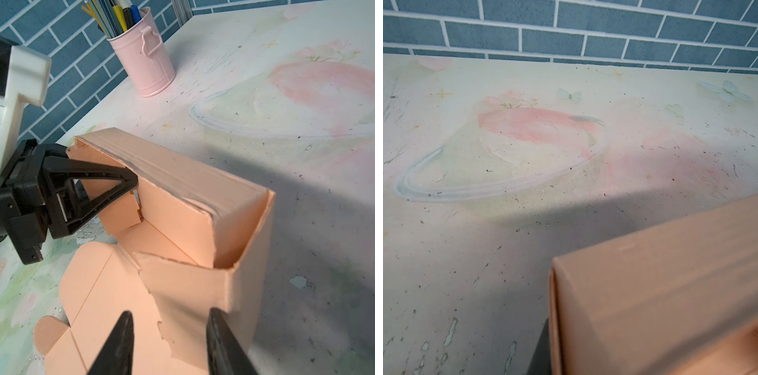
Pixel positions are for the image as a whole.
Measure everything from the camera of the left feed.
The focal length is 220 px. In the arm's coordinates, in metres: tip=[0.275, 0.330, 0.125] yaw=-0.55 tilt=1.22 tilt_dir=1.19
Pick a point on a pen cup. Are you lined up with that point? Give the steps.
Pen cup: at (145, 62)
Going straight down, the gripper lands at: (227, 358)
Error right in the picture ~ -0.064 m
Error up in the picture ~ 0.432 m
Picture right, in the arm's axes = (cos(yaw), sin(yaw)) = (cos(-0.55), sin(-0.55)) = (0.853, -0.523)
Picture up, in the arm's axes = (-sin(yaw), cos(yaw)) = (0.523, 0.853)
Move = error right * picture right + error up * picture up = -0.064 * (0.853, -0.523) + 0.432 * (0.523, 0.853) = (0.171, 0.402) m
Goal = tip + move = (0.275, 0.330) + (0.171, 0.402) = (0.446, 0.732) m
Length of the move = sqrt(0.171**2 + 0.402**2) = 0.437 m
Lined up (within 0.02 m)? 0.437 >= 0.02, so no
